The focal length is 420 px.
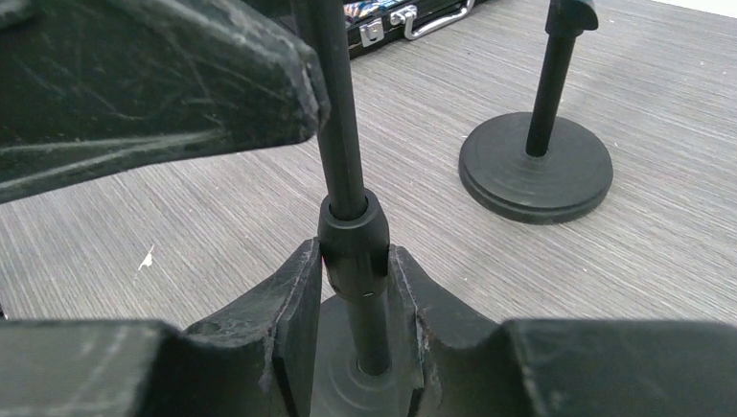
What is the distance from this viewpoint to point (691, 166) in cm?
31.9

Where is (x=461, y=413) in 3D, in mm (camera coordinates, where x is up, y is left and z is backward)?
(-26, -12, -53)

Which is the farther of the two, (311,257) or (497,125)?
(497,125)

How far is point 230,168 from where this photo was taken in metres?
0.38

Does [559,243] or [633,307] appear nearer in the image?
[633,307]

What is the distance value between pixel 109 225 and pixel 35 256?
0.06 m

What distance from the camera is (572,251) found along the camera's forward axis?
282 millimetres

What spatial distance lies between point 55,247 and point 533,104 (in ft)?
1.44

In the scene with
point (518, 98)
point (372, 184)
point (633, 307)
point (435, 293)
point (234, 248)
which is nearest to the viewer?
point (435, 293)

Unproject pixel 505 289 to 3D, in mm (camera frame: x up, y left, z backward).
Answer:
(-53, -89, -269)

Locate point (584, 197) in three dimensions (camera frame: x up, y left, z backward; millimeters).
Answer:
(7, -152, -293)

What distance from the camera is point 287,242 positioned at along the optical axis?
0.32 meters

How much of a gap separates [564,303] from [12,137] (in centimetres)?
27.4

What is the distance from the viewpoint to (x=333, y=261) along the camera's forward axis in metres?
0.14

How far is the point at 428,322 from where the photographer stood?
0.08 m

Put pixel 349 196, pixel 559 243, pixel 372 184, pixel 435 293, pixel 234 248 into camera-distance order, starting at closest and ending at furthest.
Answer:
pixel 435 293, pixel 349 196, pixel 559 243, pixel 234 248, pixel 372 184

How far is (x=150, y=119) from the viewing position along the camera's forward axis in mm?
60

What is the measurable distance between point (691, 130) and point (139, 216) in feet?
1.54

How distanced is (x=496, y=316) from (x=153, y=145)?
0.24 m

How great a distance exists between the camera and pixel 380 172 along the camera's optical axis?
1.159 ft

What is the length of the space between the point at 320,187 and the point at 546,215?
17.6 cm

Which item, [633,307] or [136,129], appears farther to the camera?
[633,307]

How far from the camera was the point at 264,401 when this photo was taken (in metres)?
0.06
